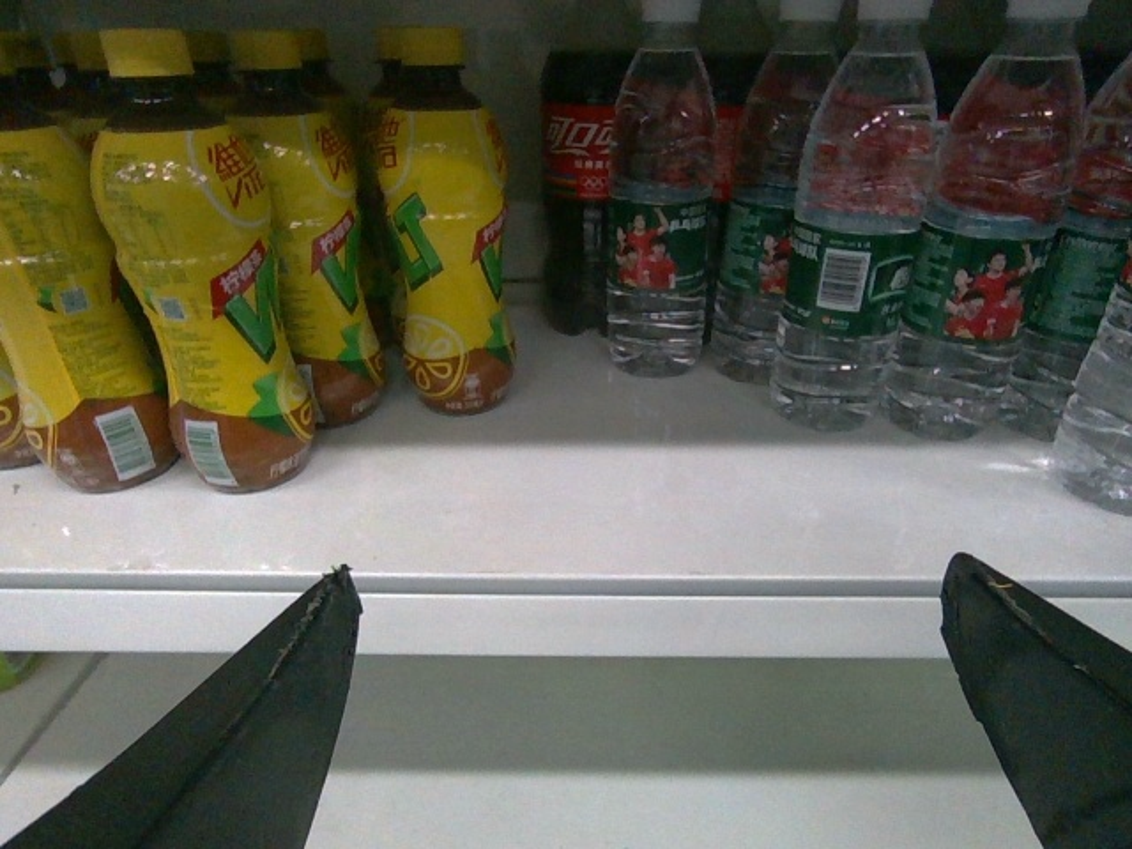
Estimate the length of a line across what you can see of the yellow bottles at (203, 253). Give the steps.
Actual size ≈ 6.3 cm
Endpoints: (125, 280), (271, 231)
Size in the image = √((271 − 125)² + (280 − 231)²) = 154 px
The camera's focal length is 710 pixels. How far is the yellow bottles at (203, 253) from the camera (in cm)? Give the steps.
Distance from the camera = focal length × actual size ÷ size in the image = 710 × 6.3 ÷ 154 = 29.0 cm
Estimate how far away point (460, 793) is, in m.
0.496
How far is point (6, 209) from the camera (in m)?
0.284
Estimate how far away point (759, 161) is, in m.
0.404
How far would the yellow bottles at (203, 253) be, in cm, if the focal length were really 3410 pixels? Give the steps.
Distance from the camera = focal length × actual size ÷ size in the image = 3410 × 6.3 ÷ 154 = 139.5 cm
